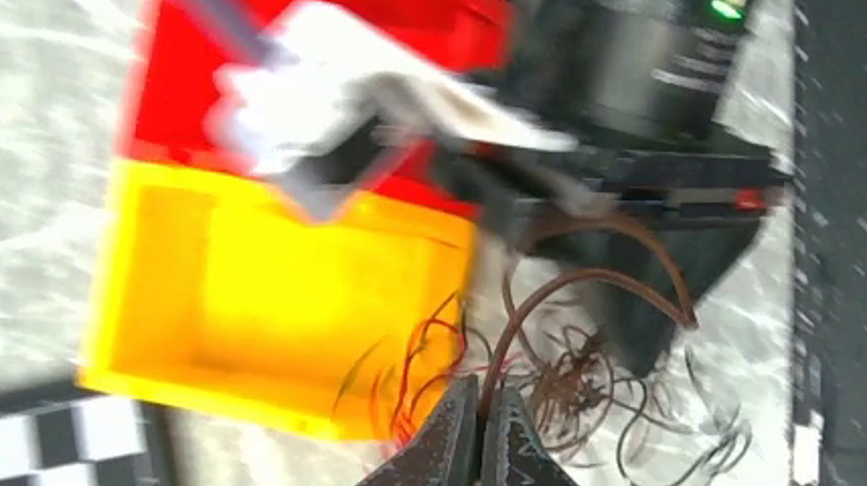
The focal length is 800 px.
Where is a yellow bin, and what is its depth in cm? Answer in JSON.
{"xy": [238, 310], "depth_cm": 47.7}
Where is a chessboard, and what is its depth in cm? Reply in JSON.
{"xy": [53, 454], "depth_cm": 47.2}
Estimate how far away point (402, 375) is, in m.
0.413
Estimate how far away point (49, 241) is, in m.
0.503
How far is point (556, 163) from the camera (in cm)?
19.9
